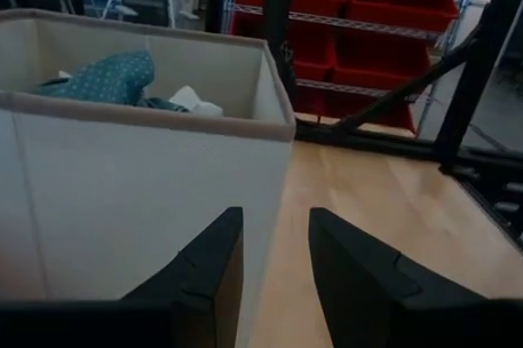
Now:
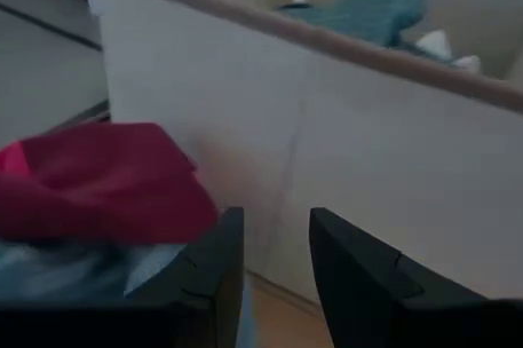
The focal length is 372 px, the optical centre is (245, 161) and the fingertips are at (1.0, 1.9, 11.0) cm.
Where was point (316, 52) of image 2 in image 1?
[13, 111]
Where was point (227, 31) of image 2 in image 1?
out of view
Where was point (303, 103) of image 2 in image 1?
[23, 160]
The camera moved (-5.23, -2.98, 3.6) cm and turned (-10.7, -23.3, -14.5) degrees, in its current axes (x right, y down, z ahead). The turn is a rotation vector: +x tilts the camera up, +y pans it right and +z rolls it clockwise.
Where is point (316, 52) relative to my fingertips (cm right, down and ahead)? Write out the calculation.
In image 1: (13, 111)
Lens distortion: small
Without the rotation = (13, 111) rotated by (10.7, 23.3, 14.5) degrees = (206, 15)
Disparity in x = 206 - 316 = -110 px
Pixels from centre = 206 - 245 = -39 px
Depth = (focal length · move right - pixels from centre · move ahead) / disparity = (372 · (-5.23) - (-39) · 3.6) / (-110) = (-1945.56 - (-140.4)) / (-110) = -1805.16 / (-110) = 16.4 cm
Right of the camera = (x - centre x) · depth / focal length = (316 - 245) · 16.4 / 372 = 3.1 cm
Down from the camera = (y - centre y) · depth / focal length = (52 - 161) · 16.4 / 372 = -4.8 cm
Offset = (right, down, depth) - fingertips = (3.1, -4.8, 16.4) - (1.0, 1.9, 11.0) = (2.1, -6.7, 5.4) cm
Between the fingers? no
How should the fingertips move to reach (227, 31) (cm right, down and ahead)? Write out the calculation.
In image 1: out of view, so can't triangulate
Estimated depth ≈ 17.8 cm
Right of the camera = (x - centre x) · depth / focal length = (227 - 245) · 17.8 / 372 = -0.9 cm
Down from the camera = (y - centre y) · depth / focal length = (31 - 161) · 17.8 / 372 = -6.2 cm
Offset = (right, down, depth) - fingertips = (-0.9, -6.2, 17.8) - (1.0, 1.9, 11.0) = (-1.9, -8.1, 6.8) cm
Between the fingers? no
